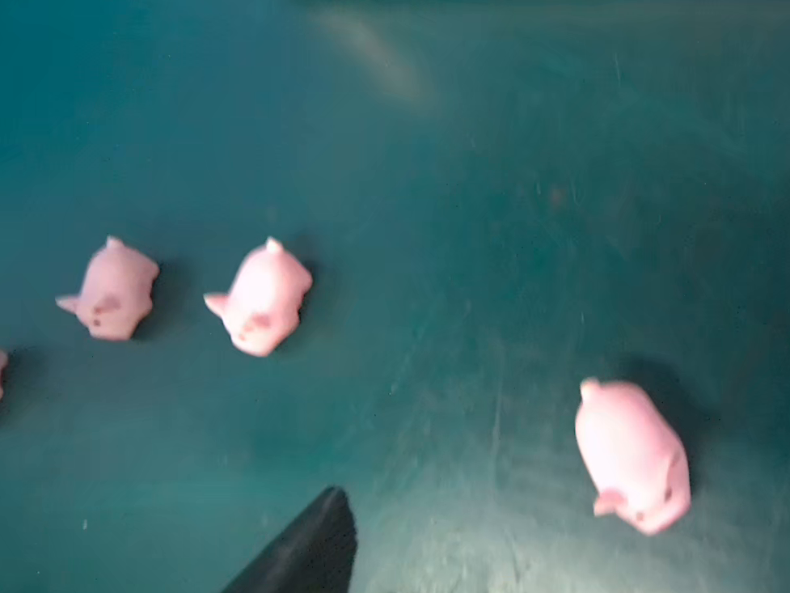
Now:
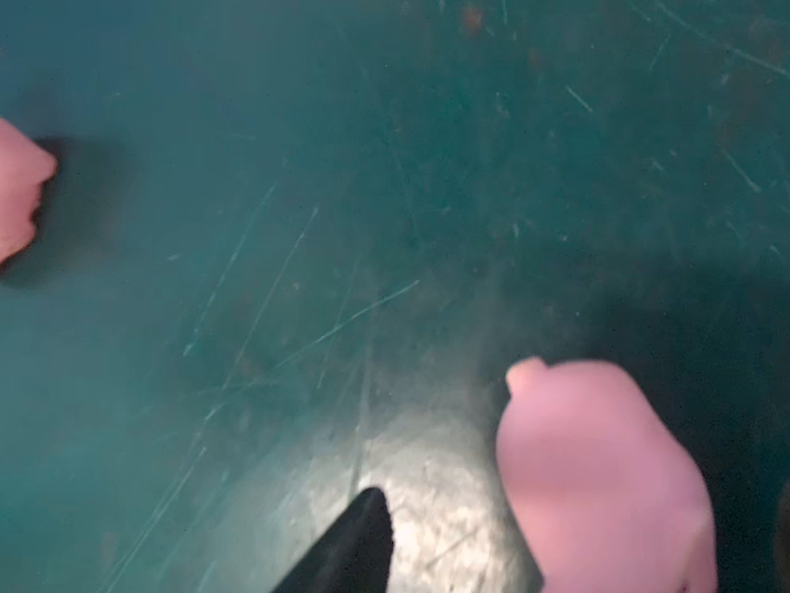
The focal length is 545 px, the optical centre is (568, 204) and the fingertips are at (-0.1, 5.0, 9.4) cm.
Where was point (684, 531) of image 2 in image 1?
[666, 464]
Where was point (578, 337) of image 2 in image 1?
[617, 373]
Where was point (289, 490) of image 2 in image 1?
[454, 472]
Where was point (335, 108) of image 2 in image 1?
[478, 247]
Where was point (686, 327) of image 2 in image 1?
[675, 368]
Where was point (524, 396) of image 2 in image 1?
[588, 399]
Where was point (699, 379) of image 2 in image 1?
[685, 397]
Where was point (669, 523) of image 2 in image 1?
[660, 460]
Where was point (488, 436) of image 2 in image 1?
[568, 429]
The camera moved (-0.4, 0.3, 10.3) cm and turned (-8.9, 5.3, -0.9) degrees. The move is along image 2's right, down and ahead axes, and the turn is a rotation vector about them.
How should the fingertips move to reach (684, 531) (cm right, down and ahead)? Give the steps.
In image 1: (666, 464)
Lens distortion: small
Corrected for the turn = (666, 464) rotated by (8.9, -5.3, 0.9) degrees = (607, 365)
Parallax in y = 365 − 531 = -166 px
Pixels from centre = 365 − 204 = 161 px
Depth = (focal length × move down − pixels from centre × move ahead) / parallax = (545 × 0.3 − 161 × 10.3) / (-166) = (163.5 − 1658.3) / (-166) = -1494.8 / (-166) = 9.0 cm
Right of the camera ≈ 1.9 cm
Down from the camera ≈ 5.1 cm
Offset = (right, down, depth) − fingertips = (1.9, 5.1, 9.0) − (-0.1, 5.0, 9.4) = (2.0, 0.1, -0.4) cm
Would closing now pinch that exact spot? maybe
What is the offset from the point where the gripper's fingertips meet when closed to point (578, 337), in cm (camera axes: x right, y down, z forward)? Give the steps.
In image 1: (617, 373)
Lens distortion: small, but non-square pixels can throw off triangulation
Estimated depth ≈ 11.7 cm
Right of the camera ≈ 0.2 cm
Down from the camera ≈ 2.7 cm
Offset = (right, down, depth) − fingertips = (0.2, 2.7, 11.7) − (-0.1, 5.0, 9.4) = (0.3, -2.3, 2.3) cm
Would closing now pinch that exact spot? no
